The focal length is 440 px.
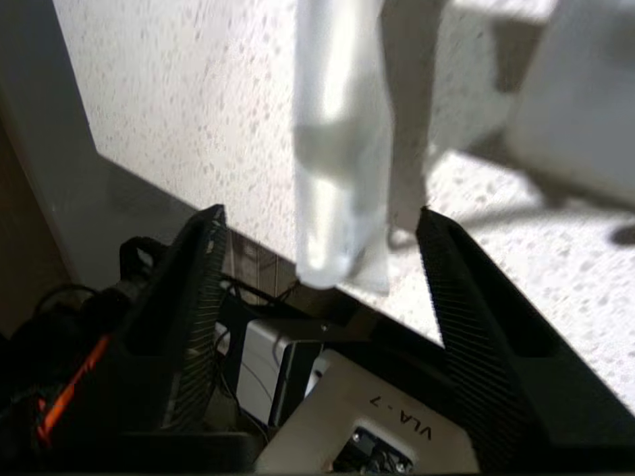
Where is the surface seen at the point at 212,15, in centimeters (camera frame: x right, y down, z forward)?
(-5.7, -12.0, 23.2)

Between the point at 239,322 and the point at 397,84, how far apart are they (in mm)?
366

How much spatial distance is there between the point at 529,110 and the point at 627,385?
0.142 m

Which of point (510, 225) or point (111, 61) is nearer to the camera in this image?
point (510, 225)

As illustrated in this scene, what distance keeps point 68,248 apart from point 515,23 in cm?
156.0

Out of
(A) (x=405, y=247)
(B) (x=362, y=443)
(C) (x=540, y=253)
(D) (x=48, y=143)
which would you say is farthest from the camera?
(D) (x=48, y=143)

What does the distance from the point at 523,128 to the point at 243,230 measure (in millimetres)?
203

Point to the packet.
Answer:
[340, 164]

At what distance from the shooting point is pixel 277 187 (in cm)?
27.8

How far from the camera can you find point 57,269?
1.475 m

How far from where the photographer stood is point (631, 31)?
0.479 ft

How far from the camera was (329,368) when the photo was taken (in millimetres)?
441

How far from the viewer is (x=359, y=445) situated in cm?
39.5

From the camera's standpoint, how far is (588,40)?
0.502 ft

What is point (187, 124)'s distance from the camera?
293 millimetres

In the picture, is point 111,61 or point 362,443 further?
point 362,443

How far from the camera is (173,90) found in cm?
28.2

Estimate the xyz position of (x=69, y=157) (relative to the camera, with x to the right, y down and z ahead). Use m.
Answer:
(-0.675, -0.219, 1.138)
